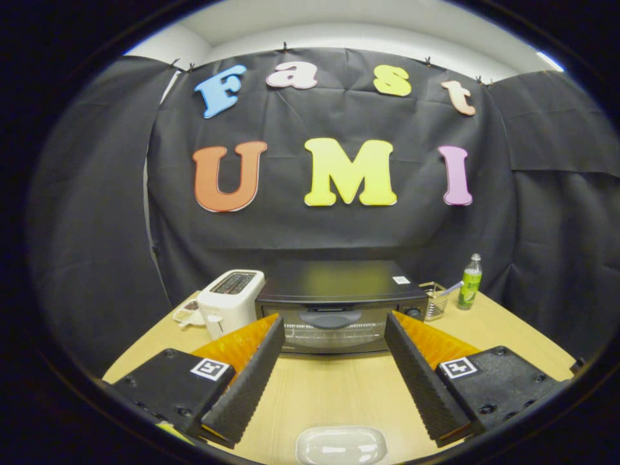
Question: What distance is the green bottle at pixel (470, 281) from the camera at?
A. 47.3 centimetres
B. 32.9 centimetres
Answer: A

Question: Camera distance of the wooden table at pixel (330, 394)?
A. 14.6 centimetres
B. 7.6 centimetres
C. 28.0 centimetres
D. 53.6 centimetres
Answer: C

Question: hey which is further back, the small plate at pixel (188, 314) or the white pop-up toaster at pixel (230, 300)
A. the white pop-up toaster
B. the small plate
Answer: B

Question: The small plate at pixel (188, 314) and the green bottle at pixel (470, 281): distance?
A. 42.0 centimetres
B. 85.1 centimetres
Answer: B

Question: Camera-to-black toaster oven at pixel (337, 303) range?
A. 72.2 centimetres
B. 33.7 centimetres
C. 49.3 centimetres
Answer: B

